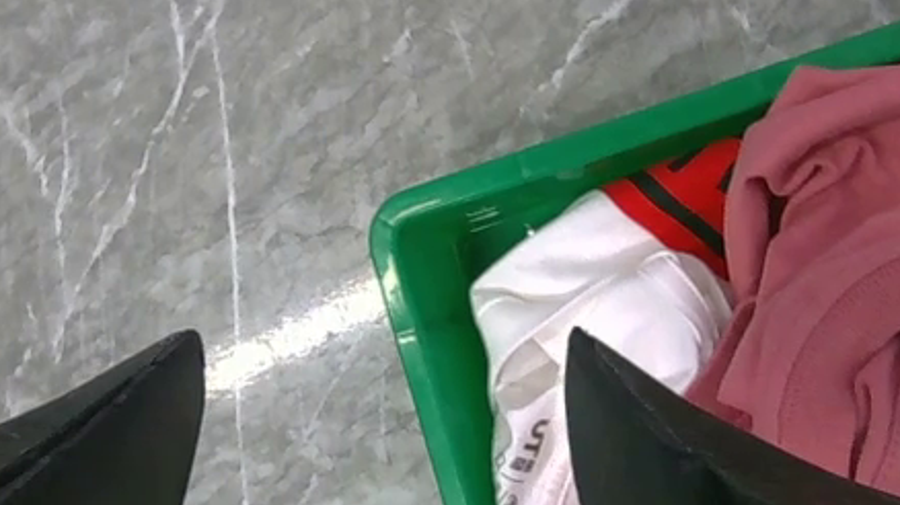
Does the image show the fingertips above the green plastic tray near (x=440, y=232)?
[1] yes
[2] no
2

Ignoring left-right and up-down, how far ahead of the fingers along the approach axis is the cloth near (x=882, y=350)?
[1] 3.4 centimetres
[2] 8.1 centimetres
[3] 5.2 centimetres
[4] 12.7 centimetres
1

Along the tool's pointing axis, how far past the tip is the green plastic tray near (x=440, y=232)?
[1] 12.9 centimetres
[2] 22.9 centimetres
1

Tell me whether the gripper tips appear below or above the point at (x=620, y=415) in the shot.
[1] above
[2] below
1

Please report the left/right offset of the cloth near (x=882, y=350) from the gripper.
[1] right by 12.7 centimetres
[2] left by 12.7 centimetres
1

